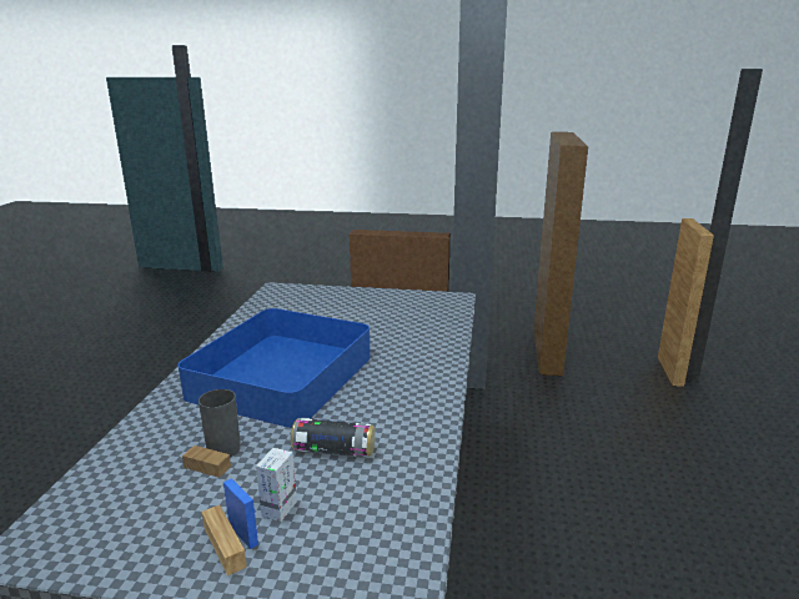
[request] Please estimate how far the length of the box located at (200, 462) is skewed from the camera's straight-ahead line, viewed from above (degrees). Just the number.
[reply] 68
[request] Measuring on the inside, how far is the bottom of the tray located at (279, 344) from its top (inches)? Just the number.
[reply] 2.7
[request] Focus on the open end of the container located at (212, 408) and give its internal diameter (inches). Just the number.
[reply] 2.2
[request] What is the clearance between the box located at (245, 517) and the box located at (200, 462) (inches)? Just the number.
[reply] 4.3
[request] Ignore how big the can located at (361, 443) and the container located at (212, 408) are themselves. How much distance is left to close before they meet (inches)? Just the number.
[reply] 3.6
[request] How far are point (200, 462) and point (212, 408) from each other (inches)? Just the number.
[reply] 3.4
